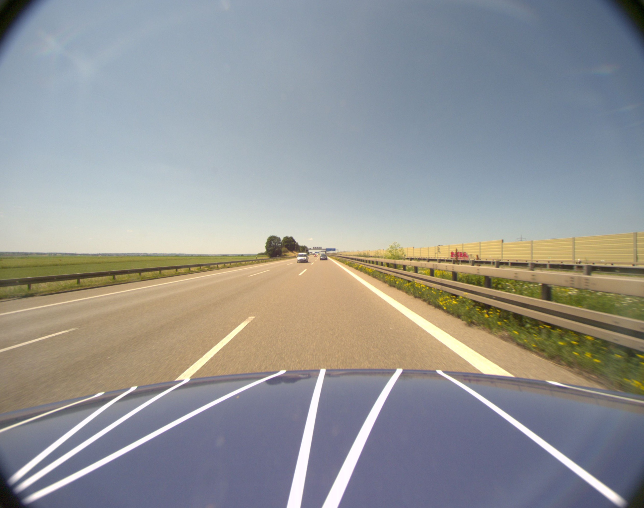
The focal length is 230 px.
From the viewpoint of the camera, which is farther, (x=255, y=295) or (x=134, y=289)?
(x=134, y=289)

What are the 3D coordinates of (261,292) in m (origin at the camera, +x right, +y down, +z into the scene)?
(-2.82, 1.62, 10.29)

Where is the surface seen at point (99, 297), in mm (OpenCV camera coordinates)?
(-9803, 1802, 9914)

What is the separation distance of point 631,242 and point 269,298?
3254 cm

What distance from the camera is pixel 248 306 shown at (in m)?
7.48

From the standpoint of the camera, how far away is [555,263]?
27.3m

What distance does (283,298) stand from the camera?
28.3 ft

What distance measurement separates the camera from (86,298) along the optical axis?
989 cm

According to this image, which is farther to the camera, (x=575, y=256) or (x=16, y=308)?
(x=575, y=256)

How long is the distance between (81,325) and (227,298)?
157 inches

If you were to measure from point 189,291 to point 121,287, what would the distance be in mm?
5654

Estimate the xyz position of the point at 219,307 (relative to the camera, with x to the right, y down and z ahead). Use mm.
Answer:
(-3406, 1682, 7405)

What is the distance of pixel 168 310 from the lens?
7.21 metres

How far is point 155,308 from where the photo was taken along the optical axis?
7.53 metres

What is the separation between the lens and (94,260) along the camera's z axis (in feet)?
223

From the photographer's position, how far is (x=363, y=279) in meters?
13.8

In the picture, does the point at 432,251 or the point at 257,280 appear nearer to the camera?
the point at 257,280

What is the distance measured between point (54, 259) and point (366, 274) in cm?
9171

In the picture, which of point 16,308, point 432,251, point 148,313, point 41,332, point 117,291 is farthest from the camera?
point 432,251

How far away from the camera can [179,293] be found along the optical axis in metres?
10.5

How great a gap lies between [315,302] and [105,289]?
1267 cm

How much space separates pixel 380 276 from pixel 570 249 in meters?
28.0

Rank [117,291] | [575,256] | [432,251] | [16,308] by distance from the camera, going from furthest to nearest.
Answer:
[432,251], [575,256], [117,291], [16,308]
